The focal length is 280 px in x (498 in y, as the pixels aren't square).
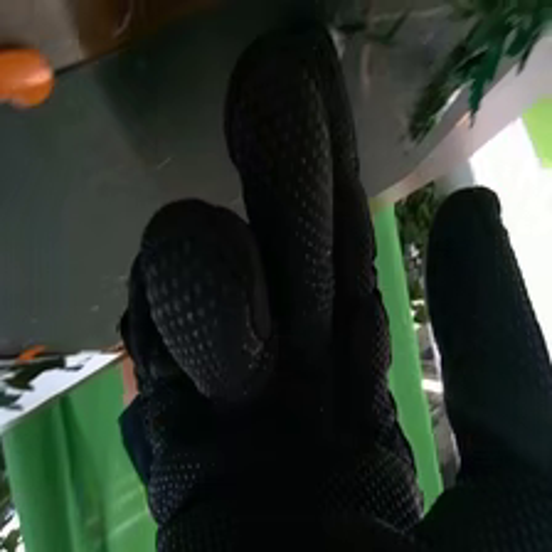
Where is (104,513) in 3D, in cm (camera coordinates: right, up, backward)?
(-79.0, -61.3, -125.3)

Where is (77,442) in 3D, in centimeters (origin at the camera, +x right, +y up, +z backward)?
(-93.4, -44.0, -128.1)

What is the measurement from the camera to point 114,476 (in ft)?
4.184

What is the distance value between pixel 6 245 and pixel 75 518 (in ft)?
4.904

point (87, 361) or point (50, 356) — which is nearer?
point (50, 356)

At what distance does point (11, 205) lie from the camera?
99mm

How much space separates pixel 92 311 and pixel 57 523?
53.96 inches

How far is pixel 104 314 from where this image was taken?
0.739 ft

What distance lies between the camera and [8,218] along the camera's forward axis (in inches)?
4.02

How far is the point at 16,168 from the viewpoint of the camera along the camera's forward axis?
8.9 centimetres

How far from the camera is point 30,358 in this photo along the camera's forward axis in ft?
0.732

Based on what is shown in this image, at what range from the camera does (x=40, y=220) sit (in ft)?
0.364

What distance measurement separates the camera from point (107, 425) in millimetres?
1300

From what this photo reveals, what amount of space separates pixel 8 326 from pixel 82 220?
8.6cm

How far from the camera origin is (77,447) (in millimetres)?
1277

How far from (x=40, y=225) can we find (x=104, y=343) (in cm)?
21.4

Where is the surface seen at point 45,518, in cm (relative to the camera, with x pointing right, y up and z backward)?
(-95.6, -56.5, -113.4)

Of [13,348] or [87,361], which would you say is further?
[87,361]

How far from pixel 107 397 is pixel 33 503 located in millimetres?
325

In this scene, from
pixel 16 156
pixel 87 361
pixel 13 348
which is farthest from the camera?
pixel 87 361

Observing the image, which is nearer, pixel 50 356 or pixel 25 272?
pixel 25 272

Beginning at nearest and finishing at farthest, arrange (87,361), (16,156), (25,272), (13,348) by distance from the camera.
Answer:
1. (16,156)
2. (25,272)
3. (13,348)
4. (87,361)

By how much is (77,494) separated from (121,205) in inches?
59.34
